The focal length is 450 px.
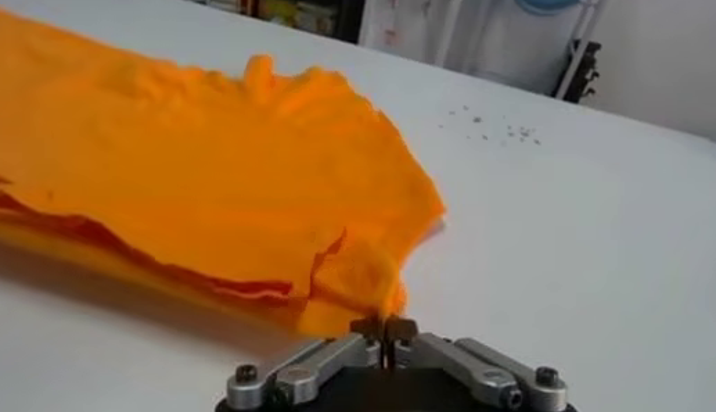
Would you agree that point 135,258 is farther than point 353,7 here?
No

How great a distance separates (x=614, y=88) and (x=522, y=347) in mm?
1902

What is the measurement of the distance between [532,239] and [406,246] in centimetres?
11.1

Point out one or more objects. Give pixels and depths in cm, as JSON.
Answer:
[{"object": "shirt", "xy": [161, 154], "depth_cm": 34.1}]

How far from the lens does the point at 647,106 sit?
1831 millimetres

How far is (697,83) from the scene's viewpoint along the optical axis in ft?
5.740

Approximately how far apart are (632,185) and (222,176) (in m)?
0.395

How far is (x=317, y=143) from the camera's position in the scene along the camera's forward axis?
394mm

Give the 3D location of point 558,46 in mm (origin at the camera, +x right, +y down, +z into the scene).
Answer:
(773, -612, 1749)

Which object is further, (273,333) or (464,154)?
(464,154)

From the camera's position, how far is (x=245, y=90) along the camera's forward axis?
17.37 inches

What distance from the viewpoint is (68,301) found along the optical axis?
230 mm

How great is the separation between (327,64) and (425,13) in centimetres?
103.8

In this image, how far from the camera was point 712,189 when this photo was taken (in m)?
0.484

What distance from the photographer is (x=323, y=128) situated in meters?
0.416

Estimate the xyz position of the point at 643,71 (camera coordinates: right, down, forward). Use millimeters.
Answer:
(1114, -523, 1766)

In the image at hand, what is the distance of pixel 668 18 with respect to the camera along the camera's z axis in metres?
1.654

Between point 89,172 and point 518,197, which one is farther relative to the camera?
point 518,197
